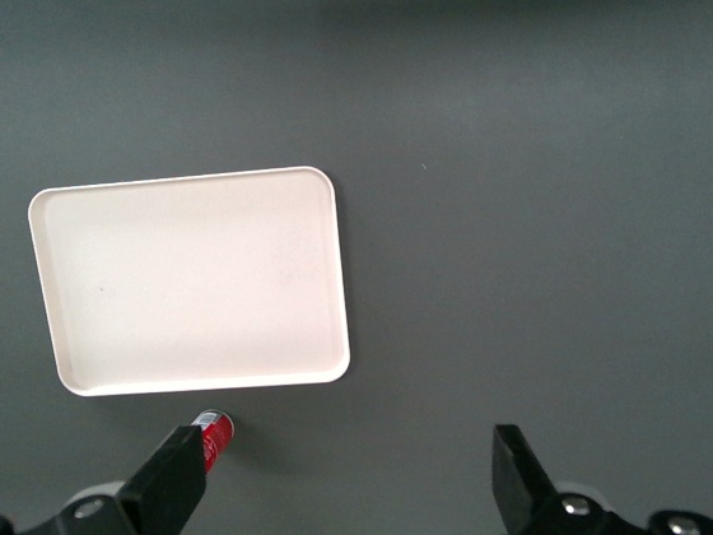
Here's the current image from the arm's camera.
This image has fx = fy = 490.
(1) Point to the tray, then give the depth in mm.
Solution: column 190, row 279, 617 mm
(2) Along the viewing direction, how far away is the spot at column 690, row 527? Use a full sentence.
Solution: The range from the camera to the spot at column 690, row 527 is 83 mm.
